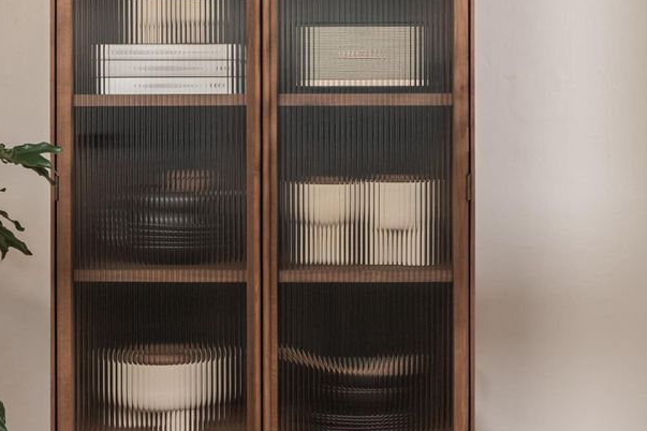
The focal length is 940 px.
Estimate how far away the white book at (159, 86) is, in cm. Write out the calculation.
Endpoints: (101, 86), (235, 86)
True span: about 28.7 cm
Span in pixels = 235 - 101 = 134 px
Depth = focal length * true span / span in pixels = 940 * 28.7 / 134 = 201.3 cm
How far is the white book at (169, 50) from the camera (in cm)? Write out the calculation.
Endpoints: (96, 52), (242, 50)
True span: about 31.1 cm
Span in pixels = sqrt((242 - 96)^2 + (52 - 50)^2) = 146 px
Depth = focal length * true span / span in pixels = 940 * 31.1 / 146 = 200.2 cm
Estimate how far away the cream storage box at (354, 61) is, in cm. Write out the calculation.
Endpoints: (299, 57), (424, 57)
True span: about 26.6 cm
Span in pixels = 424 - 299 = 125 px
Depth = focal length * true span / span in pixels = 940 * 26.6 / 125 = 200.0 cm
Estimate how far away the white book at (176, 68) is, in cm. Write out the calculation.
Endpoints: (101, 68), (233, 68)
True span: about 28.0 cm
Span in pixels = 233 - 101 = 132 px
Depth = focal length * true span / span in pixels = 940 * 28.0 / 132 = 199.4 cm
